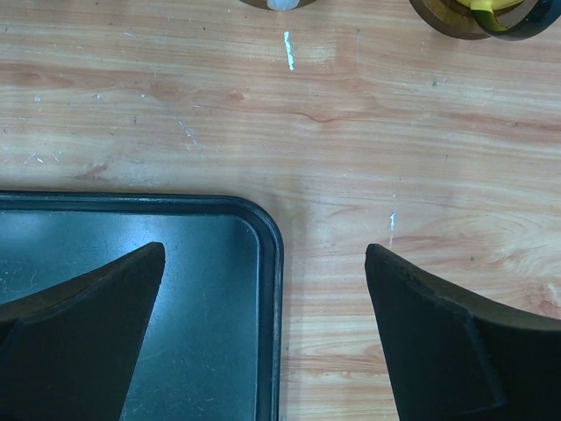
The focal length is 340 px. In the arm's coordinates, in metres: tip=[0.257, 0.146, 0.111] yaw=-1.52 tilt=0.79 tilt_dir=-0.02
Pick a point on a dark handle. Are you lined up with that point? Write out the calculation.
Dark handle: pixel (544, 19)
Spot straight below the gripper: (259, 228)
Offset right in the picture ≈ 0.139 m
Offset up in the picture ≈ 0.111 m
Picture right, in the arm's axes = (cos(yaw), sin(yaw)) = (cos(-1.52), sin(-1.52)) = (0.051, -0.999)
Picture up, in the arm's axes = (-sin(yaw), cos(yaw)) = (0.999, 0.051)
Move = offset right × picture right + offset up × picture up = 0.139 × (0.051, -0.999) + 0.111 × (0.999, 0.051) = (0.118, -0.133) m
New position = tip + move = (0.257, 0.146) + (0.118, -0.133) = (0.375, 0.013) m
Length of the move = √(0.118² + (-0.133)²) = 0.178 m
Lined up (within 0.02 m)? 0.178 ≥ 0.02, so no
